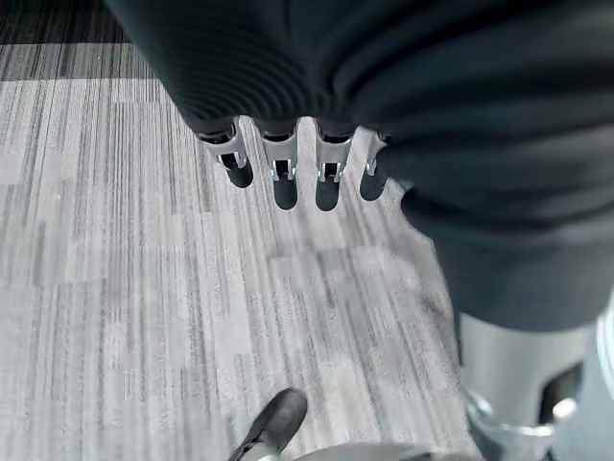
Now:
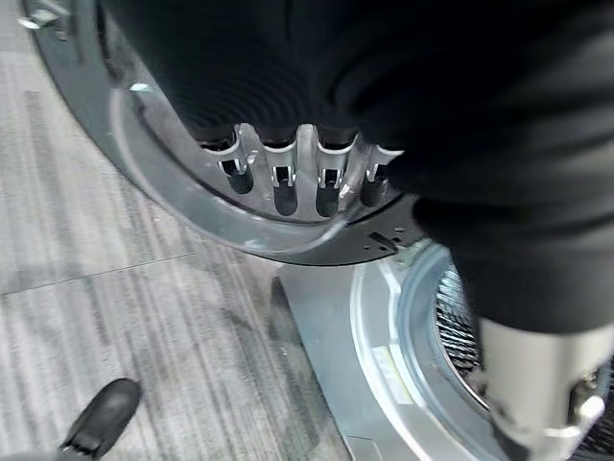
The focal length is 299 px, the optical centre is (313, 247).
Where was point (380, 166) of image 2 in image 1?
on the gripper
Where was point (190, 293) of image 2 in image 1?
[392, 277]
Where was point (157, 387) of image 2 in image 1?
[369, 353]
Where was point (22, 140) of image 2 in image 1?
hidden
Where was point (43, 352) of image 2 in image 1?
[292, 307]
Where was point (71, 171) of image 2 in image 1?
[306, 169]
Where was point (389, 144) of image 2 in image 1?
on the gripper
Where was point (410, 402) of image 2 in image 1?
out of view
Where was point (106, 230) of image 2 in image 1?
[330, 218]
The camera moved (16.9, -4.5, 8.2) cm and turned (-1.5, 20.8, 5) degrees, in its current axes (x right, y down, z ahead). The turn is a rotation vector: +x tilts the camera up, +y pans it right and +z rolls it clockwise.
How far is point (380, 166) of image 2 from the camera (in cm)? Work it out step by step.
In image 1: it moves with the camera, so can't triangulate
Depth ≈ 13.4 cm
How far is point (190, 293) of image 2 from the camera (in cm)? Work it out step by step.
In image 1: (392, 277)
Lens distortion: small
Corrected for the turn = (392, 277) rotated by (1.5, -20.8, -5) degrees = (284, 266)
Shift in x = 284 − 190 = 94 px
Pixels from centre = 284 − 313 = -29 px
Depth = (focal length × move right − pixels from centre × move ahead) ÷ shift = (299 × 16.9 − (-29) × 8.2) ÷ 94 = (5053.1 − (-237.8)) ÷ 94 = 5290.9 ÷ 94 = 56.3 cm
